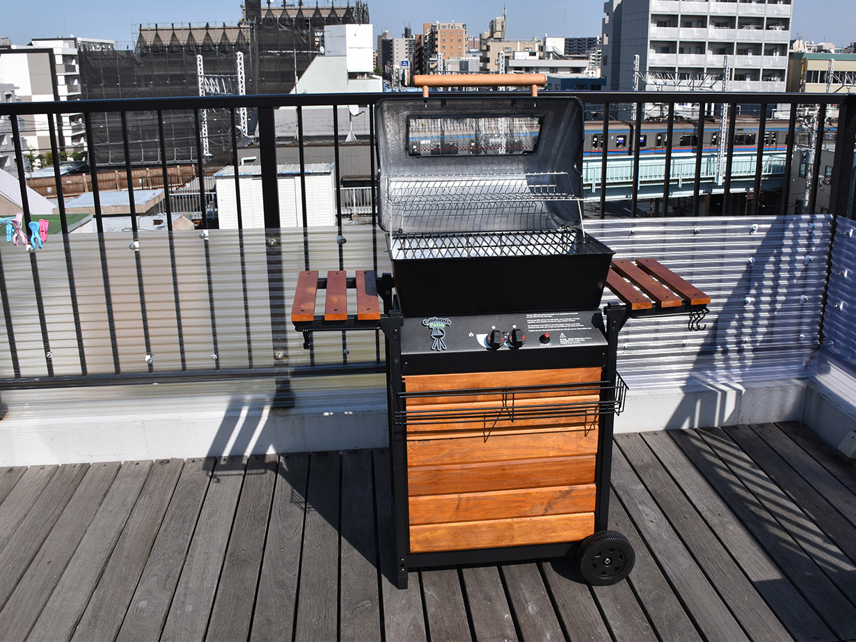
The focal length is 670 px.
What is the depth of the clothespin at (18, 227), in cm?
243.2
